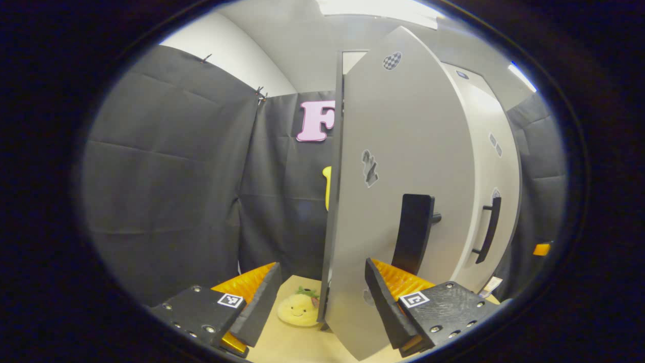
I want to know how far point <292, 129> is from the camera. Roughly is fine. 99 cm
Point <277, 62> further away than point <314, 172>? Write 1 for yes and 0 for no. 1
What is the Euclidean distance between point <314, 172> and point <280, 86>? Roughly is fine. 203 cm
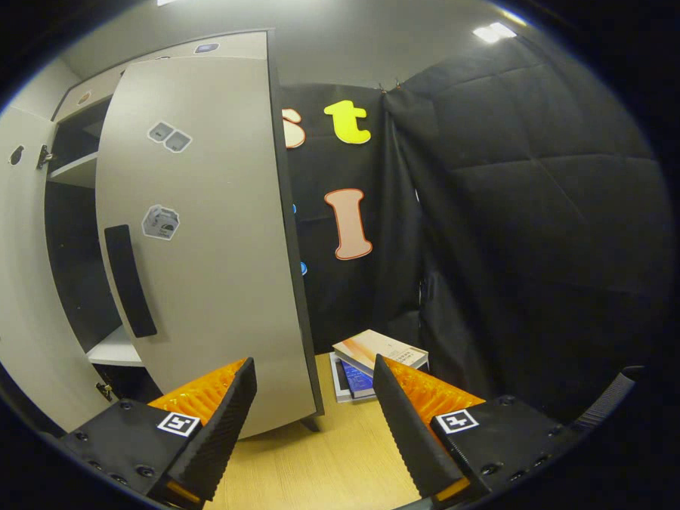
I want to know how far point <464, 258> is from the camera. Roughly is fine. 79 cm
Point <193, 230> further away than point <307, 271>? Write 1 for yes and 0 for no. 0
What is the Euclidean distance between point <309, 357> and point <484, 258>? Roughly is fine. 66 cm
